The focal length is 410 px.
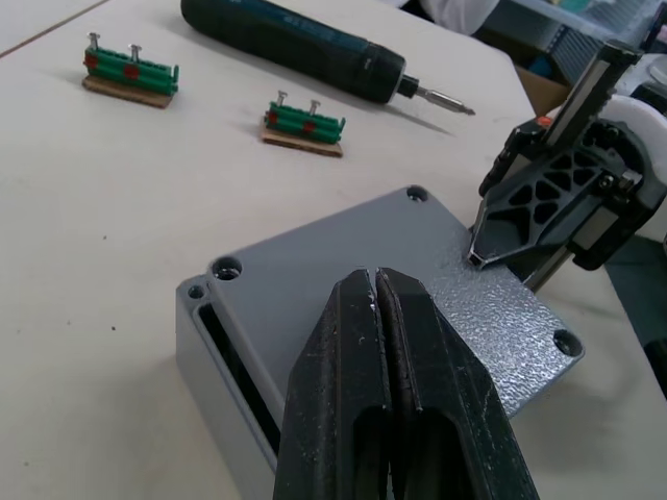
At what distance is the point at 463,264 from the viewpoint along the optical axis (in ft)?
0.40

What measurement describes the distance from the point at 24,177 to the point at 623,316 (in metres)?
0.32

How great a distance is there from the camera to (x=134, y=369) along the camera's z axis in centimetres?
13.4

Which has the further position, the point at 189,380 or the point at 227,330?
the point at 189,380

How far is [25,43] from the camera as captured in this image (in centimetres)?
23.5

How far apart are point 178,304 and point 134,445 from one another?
0.04 m

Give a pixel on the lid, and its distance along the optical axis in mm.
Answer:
(386, 238), 125 mm

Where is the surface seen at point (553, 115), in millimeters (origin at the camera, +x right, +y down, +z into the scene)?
(97, -60, 182)

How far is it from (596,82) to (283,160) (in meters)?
0.15

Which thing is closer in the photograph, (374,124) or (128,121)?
(128,121)

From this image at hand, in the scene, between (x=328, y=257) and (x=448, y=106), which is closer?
(x=328, y=257)

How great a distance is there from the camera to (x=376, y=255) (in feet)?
0.39

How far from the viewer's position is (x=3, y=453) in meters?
0.11

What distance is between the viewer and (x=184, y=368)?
130 mm

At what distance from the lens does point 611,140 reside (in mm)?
163

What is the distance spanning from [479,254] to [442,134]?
228mm

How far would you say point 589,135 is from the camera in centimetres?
16.6

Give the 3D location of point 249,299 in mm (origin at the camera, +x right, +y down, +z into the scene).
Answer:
(-21, 13, 103)
